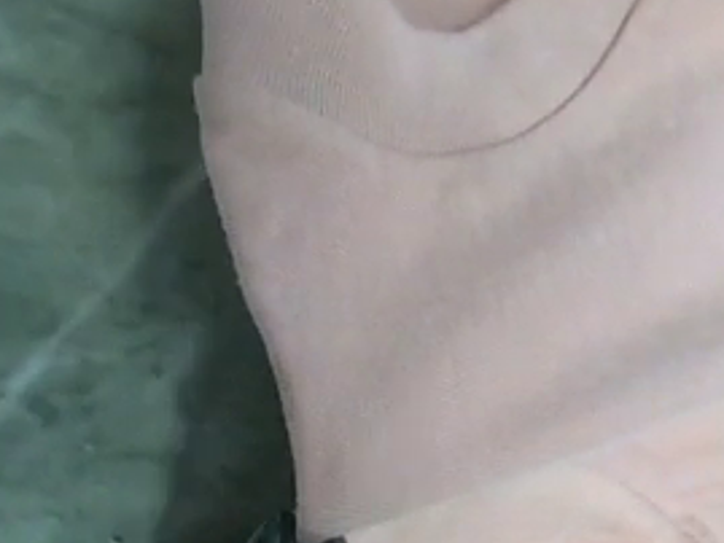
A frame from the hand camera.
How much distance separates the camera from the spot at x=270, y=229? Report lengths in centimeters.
20.6 centimeters
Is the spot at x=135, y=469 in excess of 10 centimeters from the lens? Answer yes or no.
Yes
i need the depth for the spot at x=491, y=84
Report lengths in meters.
0.231 meters
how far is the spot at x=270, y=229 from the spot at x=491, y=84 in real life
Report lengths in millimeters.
60 millimeters
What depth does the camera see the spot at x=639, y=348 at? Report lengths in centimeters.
26.5 centimeters
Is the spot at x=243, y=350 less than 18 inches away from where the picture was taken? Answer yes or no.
Yes
